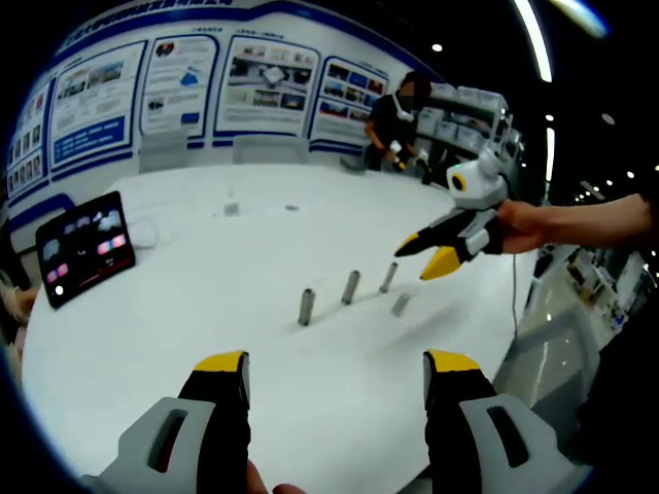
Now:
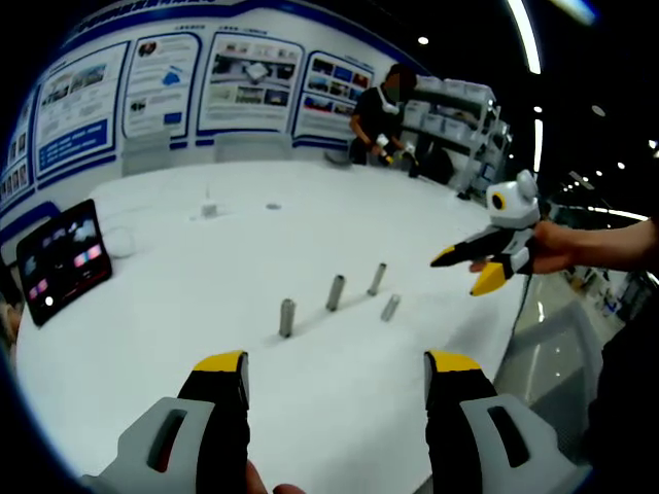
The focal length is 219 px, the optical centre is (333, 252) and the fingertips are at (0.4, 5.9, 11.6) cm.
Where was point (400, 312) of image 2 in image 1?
[410, 309]
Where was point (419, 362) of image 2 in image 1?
[421, 361]
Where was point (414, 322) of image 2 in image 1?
[424, 319]
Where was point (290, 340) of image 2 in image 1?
[308, 328]
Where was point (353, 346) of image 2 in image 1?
[365, 337]
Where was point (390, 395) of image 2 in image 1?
[398, 393]
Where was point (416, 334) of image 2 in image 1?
[426, 332]
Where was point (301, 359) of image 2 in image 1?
[314, 351]
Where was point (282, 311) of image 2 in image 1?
[302, 300]
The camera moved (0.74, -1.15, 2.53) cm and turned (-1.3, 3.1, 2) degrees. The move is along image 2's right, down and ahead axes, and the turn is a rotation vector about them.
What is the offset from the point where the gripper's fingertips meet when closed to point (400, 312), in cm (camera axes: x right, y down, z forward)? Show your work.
Same point in image 1: (410, 309)
Lens distortion: small
With the camera's turn undone = (410, 309) rotated by (1.3, -3.1, -2) degrees = (398, 300)
Parallax in y = 300 - 312 = -12 px
Pixels from centre = 300 - 252 = 48 px
Depth = (focal length * move down - pixels from centre * move ahead) / parallax = (219 * (-1.15) - 48 * 2.53) / (-12) = (-251.85 - 121.44) / (-12) = -373.29 / (-12) = 31.1 cm
Right of the camera ~ 10.2 cm
Down from the camera ~ 9.1 cm
Offset = (right, down, depth) - fingertips = (10.2, 9.1, 31.1) - (0.4, 5.9, 11.6) = (9.8, 3.2, 19.5) cm
Between the fingers? no
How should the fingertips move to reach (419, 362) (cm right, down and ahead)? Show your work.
Same point in image 1: (421, 361)
Lens distortion: too large to triangulate
Depth by eye ~ 24.3 cm
Right of the camera ~ 11.3 cm
Down from the camera ~ 14.4 cm
Offset = (right, down, depth) - fingertips = (11.3, 14.4, 24.3) - (0.4, 5.9, 11.6) = (10.9, 8.5, 12.7) cm
Between the fingers? no
